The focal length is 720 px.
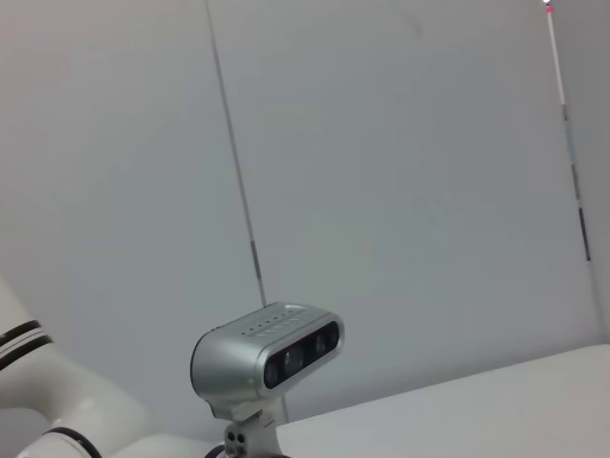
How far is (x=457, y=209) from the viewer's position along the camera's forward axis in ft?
2.949

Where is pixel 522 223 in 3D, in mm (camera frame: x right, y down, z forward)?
(275, -7, 913)

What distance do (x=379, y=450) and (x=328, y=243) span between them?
264 millimetres

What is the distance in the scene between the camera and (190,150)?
0.839m

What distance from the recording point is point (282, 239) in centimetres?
86.6

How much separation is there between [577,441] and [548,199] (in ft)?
1.172

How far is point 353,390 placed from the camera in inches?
35.07

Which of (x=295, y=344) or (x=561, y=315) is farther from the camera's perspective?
(x=561, y=315)

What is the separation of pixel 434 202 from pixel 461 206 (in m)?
0.036

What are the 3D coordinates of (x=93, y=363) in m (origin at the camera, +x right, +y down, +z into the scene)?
(-0.245, 0.156, 0.837)

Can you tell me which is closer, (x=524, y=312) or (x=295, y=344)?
(x=295, y=344)

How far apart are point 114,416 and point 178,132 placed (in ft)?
1.552

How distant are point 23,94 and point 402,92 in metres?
0.435

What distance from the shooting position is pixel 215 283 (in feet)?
2.806

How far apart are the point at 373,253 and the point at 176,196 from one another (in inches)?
9.79

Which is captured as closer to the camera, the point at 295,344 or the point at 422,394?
the point at 295,344

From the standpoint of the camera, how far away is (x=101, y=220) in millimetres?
827

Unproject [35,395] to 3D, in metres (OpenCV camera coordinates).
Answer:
(-0.157, 0.097, 0.423)

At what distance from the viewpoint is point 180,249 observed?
0.845 metres

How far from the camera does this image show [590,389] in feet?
2.540

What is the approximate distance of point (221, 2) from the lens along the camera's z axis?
83.5 centimetres
